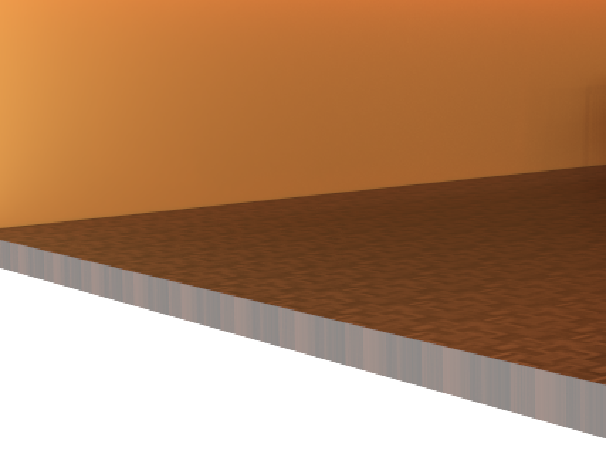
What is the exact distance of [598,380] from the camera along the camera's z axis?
13.2ft

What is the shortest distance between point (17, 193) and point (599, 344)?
14.5ft

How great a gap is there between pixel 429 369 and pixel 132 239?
306 centimetres

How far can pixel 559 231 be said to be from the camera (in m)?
7.28

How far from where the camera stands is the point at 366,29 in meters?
9.55

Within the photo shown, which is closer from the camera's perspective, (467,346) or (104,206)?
(467,346)

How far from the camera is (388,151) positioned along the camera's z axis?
9.80 meters

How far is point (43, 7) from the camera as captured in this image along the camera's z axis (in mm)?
7827

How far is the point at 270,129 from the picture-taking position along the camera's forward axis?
9056mm

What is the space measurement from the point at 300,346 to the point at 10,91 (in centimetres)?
343

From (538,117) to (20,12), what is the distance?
16.2 ft

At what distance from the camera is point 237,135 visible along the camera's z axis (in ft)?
29.1

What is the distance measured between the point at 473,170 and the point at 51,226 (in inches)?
156

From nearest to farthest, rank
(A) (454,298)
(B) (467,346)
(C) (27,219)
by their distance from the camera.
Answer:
(B) (467,346)
(A) (454,298)
(C) (27,219)

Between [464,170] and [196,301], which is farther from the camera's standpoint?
[464,170]

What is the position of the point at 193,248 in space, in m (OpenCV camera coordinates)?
(-0.59, 0.12, 6.84)

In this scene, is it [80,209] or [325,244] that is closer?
[325,244]

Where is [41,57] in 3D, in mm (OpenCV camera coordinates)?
(-1655, -1072, 7858)

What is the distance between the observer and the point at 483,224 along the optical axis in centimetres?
762

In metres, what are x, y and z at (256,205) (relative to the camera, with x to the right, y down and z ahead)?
(-0.33, -0.16, 8.81)

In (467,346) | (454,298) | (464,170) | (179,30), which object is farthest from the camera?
(464,170)

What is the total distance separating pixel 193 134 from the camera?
8.65 meters

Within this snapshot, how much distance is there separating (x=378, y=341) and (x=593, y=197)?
14.9ft
